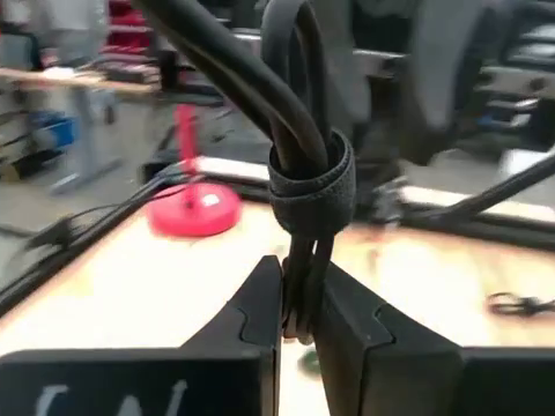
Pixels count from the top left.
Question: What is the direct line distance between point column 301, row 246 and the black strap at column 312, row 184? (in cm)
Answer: roughly 1.7cm

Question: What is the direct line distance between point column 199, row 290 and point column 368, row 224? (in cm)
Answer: roughly 31.4cm

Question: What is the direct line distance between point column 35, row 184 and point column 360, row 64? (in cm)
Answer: roughly 304.2cm

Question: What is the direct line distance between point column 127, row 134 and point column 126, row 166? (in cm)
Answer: roughly 57.0cm

